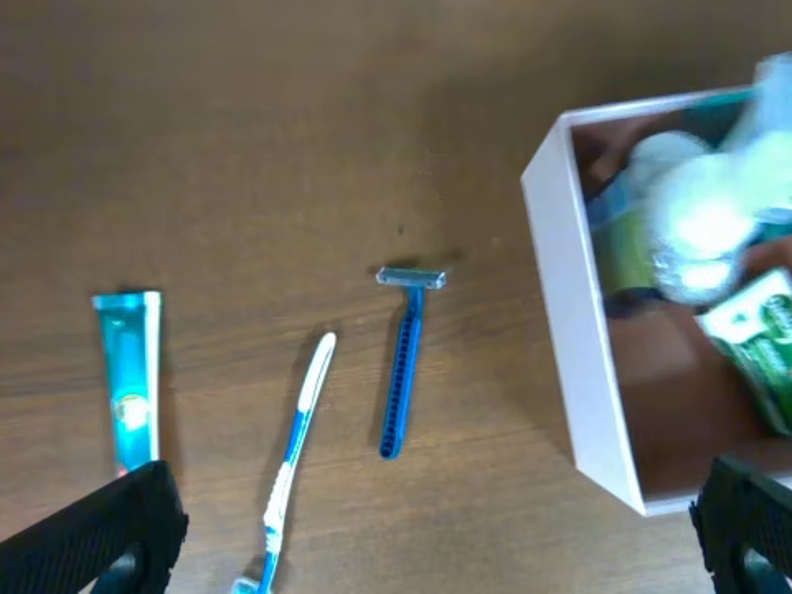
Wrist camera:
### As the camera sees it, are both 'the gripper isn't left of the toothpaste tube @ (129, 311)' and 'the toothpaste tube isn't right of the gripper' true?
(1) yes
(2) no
1

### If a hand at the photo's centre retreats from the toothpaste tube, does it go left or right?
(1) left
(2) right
2

